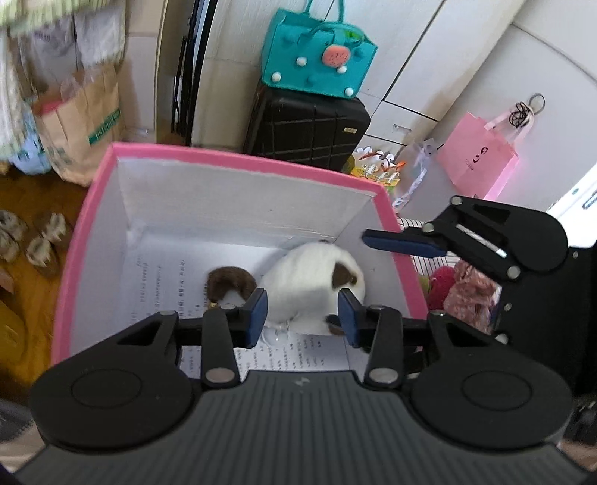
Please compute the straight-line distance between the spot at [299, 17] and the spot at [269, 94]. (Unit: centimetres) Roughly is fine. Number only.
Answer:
25
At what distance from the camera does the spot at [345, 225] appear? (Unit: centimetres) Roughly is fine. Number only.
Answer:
25
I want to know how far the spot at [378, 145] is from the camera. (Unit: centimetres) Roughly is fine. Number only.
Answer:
121
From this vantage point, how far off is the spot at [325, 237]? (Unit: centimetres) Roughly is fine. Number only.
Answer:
26
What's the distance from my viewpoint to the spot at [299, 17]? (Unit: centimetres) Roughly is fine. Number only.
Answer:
61
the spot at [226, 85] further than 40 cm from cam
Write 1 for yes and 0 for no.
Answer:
1
